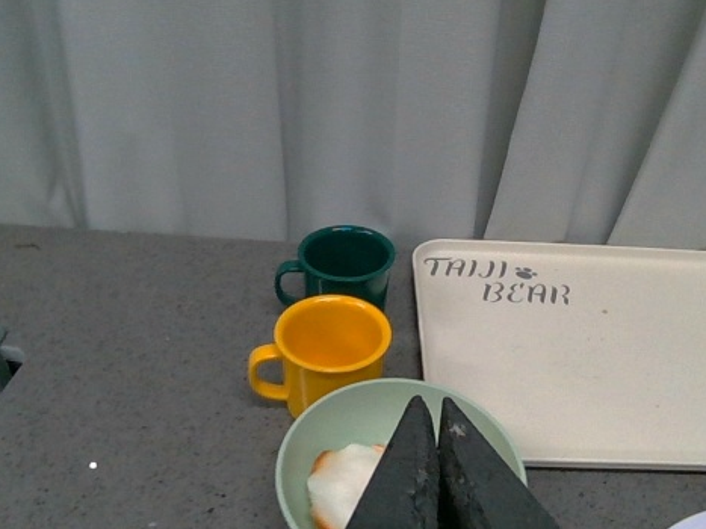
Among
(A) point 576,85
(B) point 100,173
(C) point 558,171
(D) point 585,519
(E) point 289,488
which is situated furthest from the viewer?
(B) point 100,173

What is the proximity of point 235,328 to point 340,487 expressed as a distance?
20.3cm

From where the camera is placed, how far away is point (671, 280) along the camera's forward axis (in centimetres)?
57.9

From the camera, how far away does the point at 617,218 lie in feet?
1.95

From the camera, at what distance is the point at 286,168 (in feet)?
1.93

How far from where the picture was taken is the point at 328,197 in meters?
0.60

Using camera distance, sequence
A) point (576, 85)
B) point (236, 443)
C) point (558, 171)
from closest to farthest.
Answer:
point (236, 443)
point (576, 85)
point (558, 171)

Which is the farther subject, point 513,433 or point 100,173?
point 100,173

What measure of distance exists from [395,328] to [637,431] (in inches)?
7.94

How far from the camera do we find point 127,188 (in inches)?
23.86

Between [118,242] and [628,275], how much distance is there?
1.659ft

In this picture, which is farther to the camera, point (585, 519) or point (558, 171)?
point (558, 171)

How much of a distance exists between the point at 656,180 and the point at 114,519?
1.703 ft

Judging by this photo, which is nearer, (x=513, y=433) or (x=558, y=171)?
(x=513, y=433)

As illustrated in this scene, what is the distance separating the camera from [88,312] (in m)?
0.52

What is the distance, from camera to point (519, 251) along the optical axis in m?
0.60

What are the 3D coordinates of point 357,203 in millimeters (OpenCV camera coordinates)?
(5, -60, 600)

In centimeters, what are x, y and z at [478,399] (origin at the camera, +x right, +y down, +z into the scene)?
(9.3, 10.0, 43.8)

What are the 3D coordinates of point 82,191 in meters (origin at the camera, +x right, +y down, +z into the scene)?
(-0.274, -0.074, 0.622)

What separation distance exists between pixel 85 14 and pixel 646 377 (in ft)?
1.78

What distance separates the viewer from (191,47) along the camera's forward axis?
0.52 metres

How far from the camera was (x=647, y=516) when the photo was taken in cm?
36.4

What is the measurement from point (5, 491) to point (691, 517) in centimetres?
40.6
